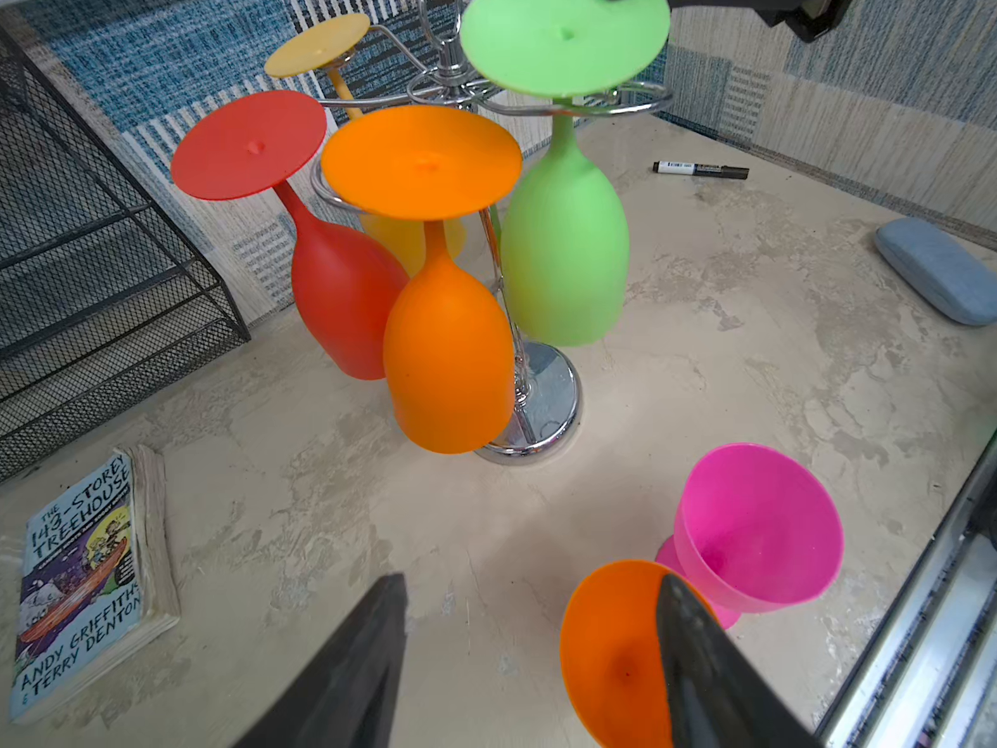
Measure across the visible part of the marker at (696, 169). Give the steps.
Physical size ≈ 14.6 cm
Edge pixels: (653, 166), (748, 173)
Size in pixels = √((748 - 653)² + (173 - 166)²) = 95 px
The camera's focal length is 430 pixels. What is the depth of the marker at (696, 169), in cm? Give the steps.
Depth = focal length × physical size / size in pixels = 430 × 14.6 / 95 = 66.1 cm
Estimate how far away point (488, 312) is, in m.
0.221
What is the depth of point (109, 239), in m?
0.453
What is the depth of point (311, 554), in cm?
41.9
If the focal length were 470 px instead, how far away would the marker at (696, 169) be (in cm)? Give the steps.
Depth = focal length × physical size / size in pixels = 470 × 14.6 / 95 = 72.2 cm
